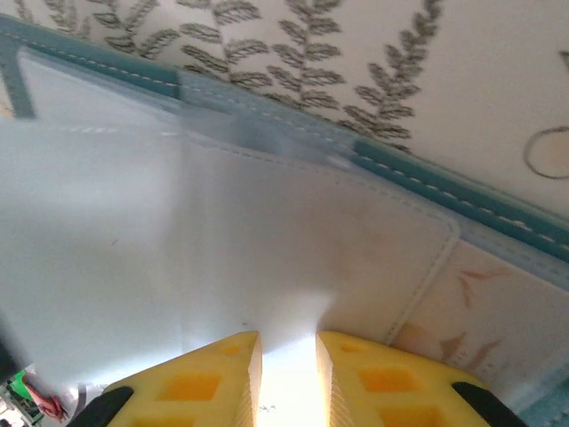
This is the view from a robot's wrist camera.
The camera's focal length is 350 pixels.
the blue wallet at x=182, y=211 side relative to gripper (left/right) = left
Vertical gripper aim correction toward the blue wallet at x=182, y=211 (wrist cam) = up
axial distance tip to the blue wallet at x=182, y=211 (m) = 0.010
